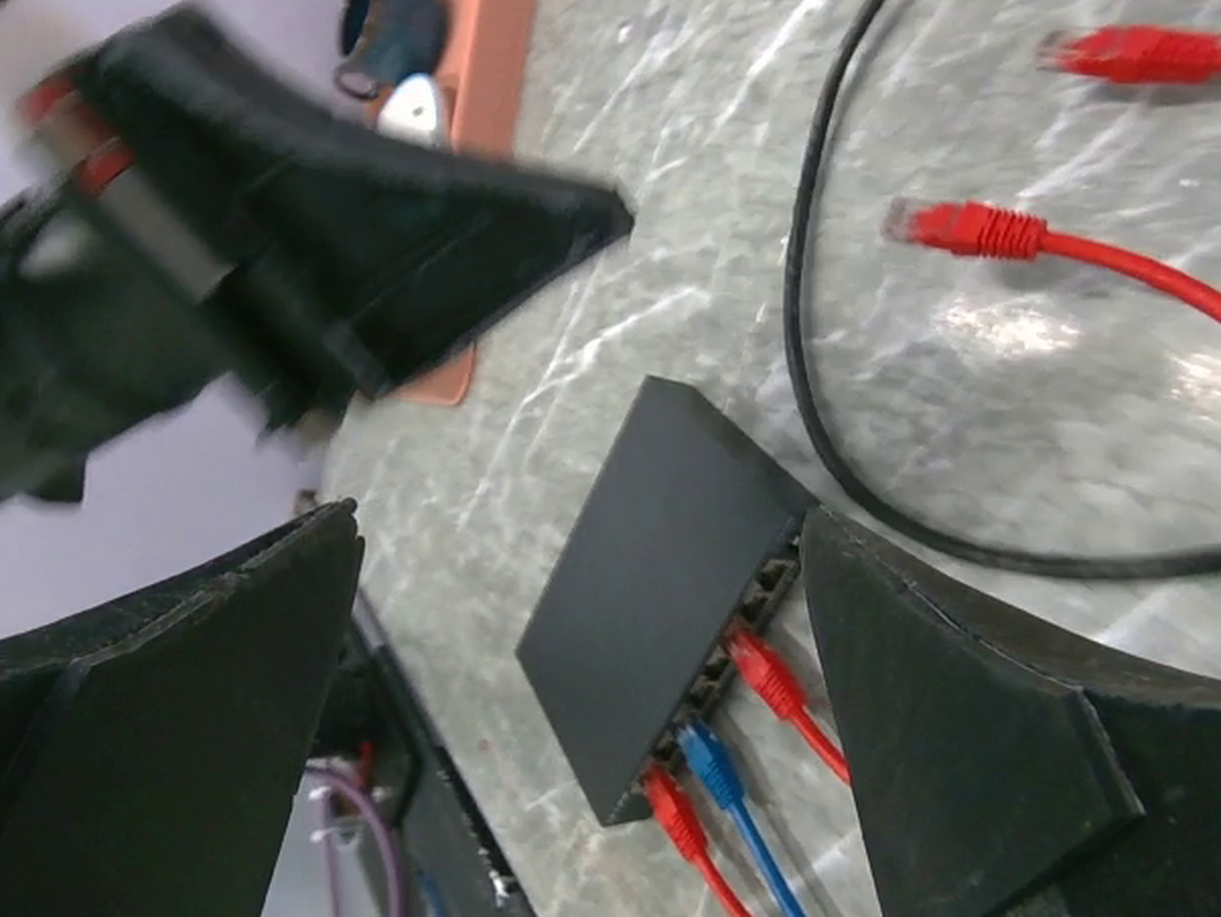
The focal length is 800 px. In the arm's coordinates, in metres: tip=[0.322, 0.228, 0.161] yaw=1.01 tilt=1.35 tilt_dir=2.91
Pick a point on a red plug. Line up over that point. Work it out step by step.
Red plug: at (1124, 55)
Going straight down, the gripper lands at: (1002, 577)
Error right in the image ≈ 0.063 m
Error up in the image ≈ 0.131 m
Image right, in the arm's axes = (cos(yaw), sin(yaw)) = (cos(1.01), sin(1.01)) = (0.532, 0.847)
Image up, in the arm's axes = (-sin(yaw), cos(yaw)) = (-0.847, 0.532)
Move = error right * image right + error up * image up = 0.063 * (0.532, 0.847) + 0.131 * (-0.847, 0.532) = (-0.077, 0.123) m
Target = tip + move = (0.322, 0.228) + (-0.077, 0.123) = (0.245, 0.351) m
Distance to move = sqrt((-0.077)^2 + 0.123^2) = 0.145 m
Lined up to begin with (within 0.02 m)? 0.145 >= 0.02, so no
